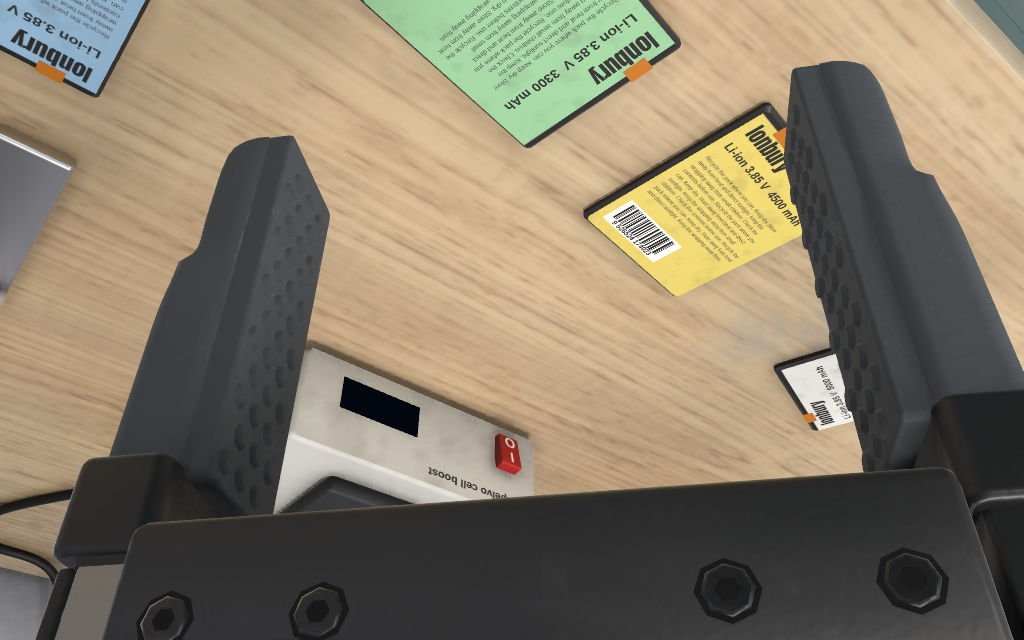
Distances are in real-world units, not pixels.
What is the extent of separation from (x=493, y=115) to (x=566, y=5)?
4.5 cm

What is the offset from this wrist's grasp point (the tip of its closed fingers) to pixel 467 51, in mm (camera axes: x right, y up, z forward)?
(-18, 56, 138)

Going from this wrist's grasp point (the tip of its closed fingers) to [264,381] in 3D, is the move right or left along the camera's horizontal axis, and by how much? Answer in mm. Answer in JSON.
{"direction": "left", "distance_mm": 35}

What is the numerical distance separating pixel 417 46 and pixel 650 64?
0.233 ft

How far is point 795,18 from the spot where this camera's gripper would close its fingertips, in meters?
0.168

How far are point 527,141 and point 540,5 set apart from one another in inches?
1.98

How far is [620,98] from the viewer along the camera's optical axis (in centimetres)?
28.4

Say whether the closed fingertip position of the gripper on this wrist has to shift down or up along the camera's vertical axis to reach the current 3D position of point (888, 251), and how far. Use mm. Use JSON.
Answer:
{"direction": "down", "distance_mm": 18}

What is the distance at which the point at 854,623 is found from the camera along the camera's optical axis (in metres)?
0.062

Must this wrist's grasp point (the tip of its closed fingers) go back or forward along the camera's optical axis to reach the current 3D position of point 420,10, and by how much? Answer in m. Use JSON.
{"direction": "forward", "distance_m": 0.127}

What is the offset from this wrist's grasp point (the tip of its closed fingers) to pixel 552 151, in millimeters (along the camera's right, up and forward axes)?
(10, 32, 173)

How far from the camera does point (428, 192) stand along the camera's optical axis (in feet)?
1.038

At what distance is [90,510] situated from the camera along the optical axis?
88 mm

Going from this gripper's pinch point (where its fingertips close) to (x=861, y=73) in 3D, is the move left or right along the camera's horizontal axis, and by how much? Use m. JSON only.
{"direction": "right", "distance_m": 0.041}

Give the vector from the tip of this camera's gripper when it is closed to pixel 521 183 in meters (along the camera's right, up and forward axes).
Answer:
(-0.001, 0.023, 0.185)

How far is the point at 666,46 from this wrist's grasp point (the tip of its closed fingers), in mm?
153

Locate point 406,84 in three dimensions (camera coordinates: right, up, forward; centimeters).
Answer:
(-3.4, 7.5, 28.0)

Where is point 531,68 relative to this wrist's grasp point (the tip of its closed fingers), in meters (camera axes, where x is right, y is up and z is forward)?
(0.002, 0.052, 0.142)

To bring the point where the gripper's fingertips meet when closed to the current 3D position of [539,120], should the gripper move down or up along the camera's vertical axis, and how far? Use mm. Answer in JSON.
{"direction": "up", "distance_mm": 40}

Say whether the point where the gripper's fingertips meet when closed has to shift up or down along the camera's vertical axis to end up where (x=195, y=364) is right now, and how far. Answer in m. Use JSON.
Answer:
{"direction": "down", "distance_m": 0.030}
